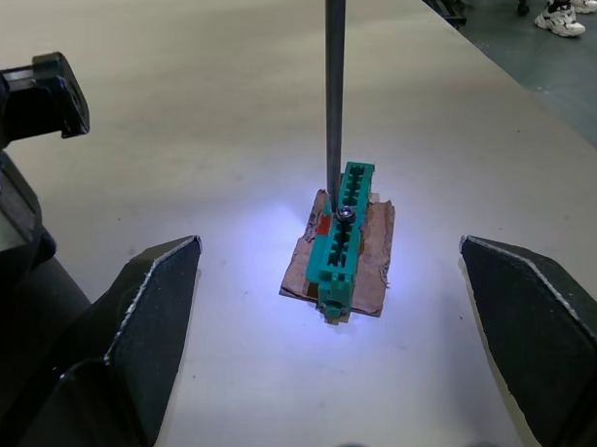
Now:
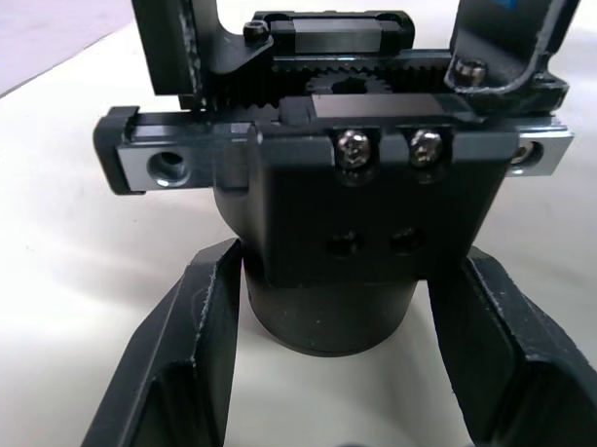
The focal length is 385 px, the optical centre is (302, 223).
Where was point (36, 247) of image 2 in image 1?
out of view
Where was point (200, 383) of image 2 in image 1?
on the gripper
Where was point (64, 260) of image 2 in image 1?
out of view
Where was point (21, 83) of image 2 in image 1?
out of view
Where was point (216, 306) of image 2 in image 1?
on the gripper
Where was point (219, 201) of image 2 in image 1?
out of view
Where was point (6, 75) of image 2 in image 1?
out of view
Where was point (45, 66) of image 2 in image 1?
out of view
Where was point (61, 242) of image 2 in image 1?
out of view
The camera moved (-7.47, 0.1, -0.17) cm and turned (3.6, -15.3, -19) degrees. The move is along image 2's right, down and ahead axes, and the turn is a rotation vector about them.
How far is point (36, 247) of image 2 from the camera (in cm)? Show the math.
Same point in image 1: out of view, so can't triangulate
Depth: about 11.9 cm
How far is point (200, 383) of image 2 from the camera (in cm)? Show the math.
Same point in image 1: it moves with the camera, so can't triangulate
Depth: about 5.9 cm
